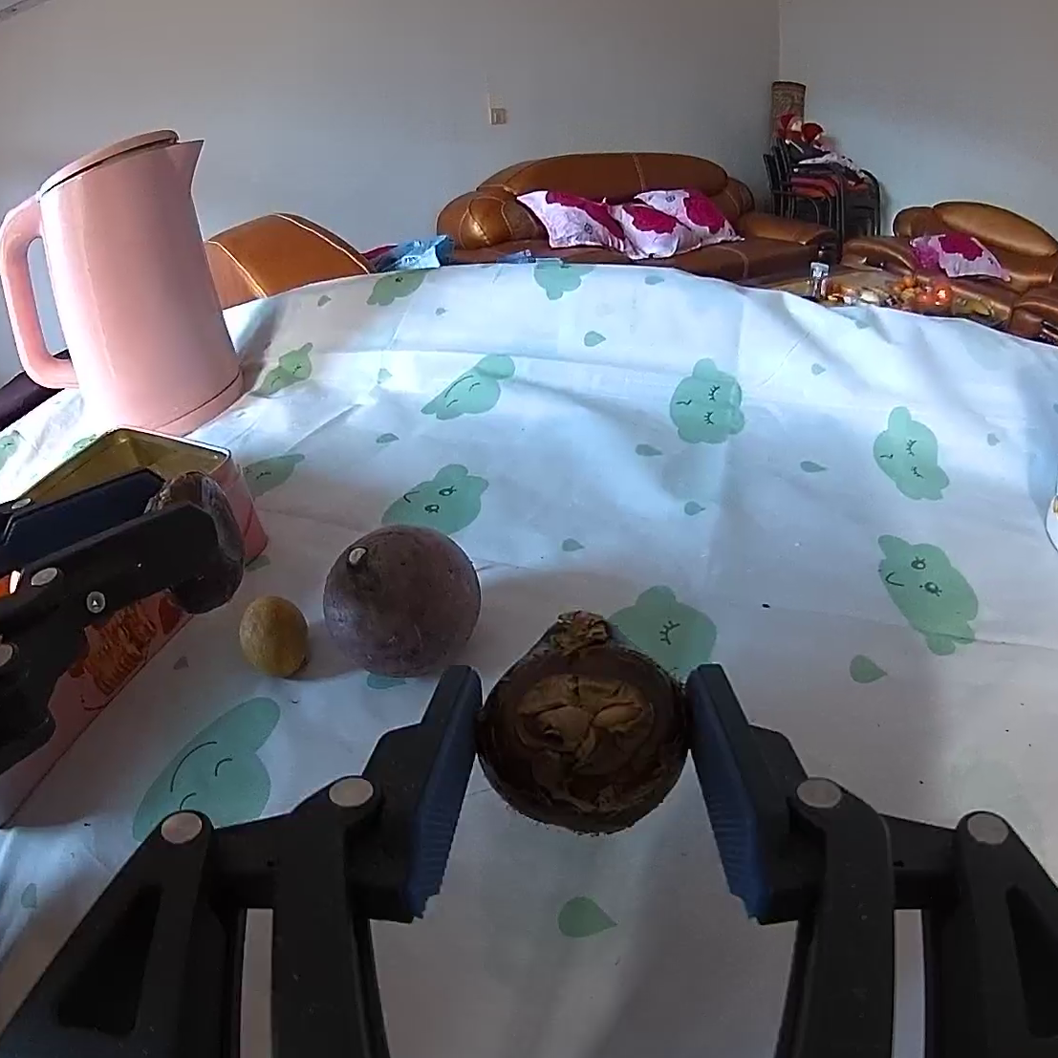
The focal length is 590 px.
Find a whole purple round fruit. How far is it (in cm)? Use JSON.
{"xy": [401, 602], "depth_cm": 16.2}
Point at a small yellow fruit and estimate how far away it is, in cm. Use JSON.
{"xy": [274, 636], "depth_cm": 17.8}
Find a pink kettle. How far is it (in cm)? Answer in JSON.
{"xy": [134, 291], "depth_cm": 29.4}
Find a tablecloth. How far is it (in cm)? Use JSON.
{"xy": [765, 492], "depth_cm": 26.3}
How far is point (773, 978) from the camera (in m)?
0.10
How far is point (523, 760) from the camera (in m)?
0.10
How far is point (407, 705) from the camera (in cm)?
17.8
